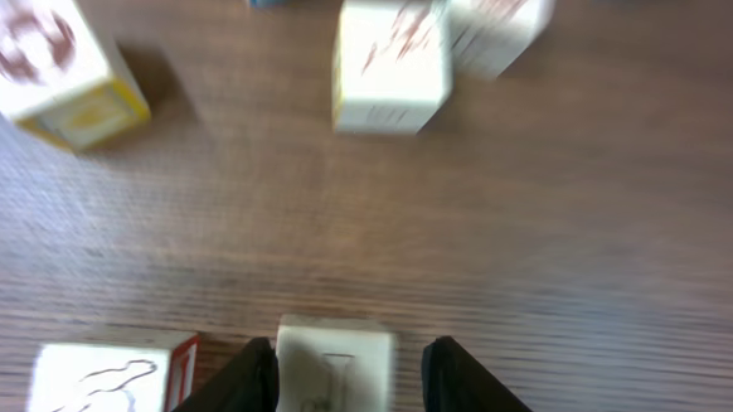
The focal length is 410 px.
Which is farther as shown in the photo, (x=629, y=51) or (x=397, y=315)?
(x=629, y=51)

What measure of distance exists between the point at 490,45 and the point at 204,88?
97mm

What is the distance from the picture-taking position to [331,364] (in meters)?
0.104

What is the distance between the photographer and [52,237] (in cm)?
12.6

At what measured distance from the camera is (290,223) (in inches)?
5.41

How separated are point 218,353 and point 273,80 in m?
0.094

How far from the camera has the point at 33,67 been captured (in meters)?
0.104

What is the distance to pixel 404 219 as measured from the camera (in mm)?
144

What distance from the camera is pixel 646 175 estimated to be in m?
0.161

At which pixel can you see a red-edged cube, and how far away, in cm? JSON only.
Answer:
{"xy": [97, 393], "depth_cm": 9.5}

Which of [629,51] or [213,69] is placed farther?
[629,51]

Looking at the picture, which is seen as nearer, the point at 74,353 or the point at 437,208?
the point at 74,353

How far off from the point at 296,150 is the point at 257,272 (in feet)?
0.143

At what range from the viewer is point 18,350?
120mm

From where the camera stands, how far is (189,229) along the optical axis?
0.132 metres

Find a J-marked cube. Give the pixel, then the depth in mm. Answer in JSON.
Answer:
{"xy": [331, 381], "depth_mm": 103}

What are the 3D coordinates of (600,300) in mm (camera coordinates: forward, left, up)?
(150, -86, -35)

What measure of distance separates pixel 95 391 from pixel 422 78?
0.118 meters

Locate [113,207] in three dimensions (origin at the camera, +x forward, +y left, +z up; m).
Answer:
(0.130, 0.082, 0.000)
